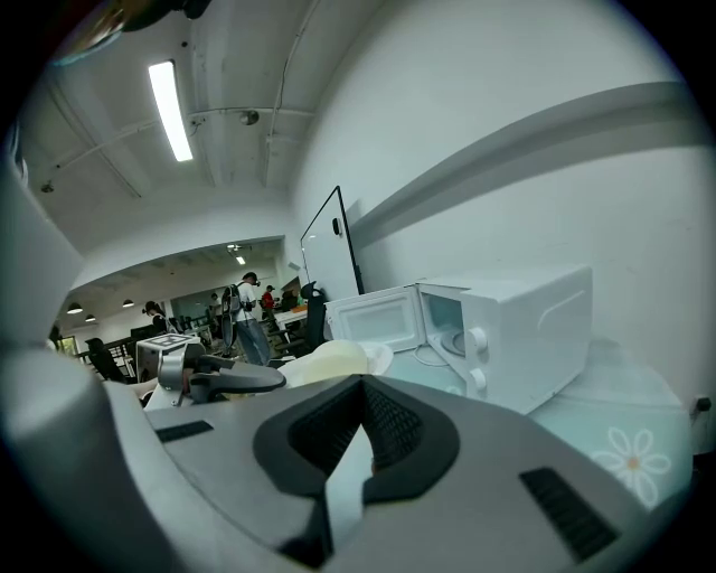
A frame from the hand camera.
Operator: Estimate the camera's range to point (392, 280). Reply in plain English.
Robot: The z-distance from the camera to point (392, 280) is 126.6 cm.
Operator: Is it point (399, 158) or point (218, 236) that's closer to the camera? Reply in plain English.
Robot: When point (399, 158) and point (218, 236) are compared by distance to the camera, the closer is point (399, 158).
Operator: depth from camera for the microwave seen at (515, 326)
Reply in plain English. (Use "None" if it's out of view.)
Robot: The range from the camera to the microwave seen at (515, 326) is 18.5 cm.
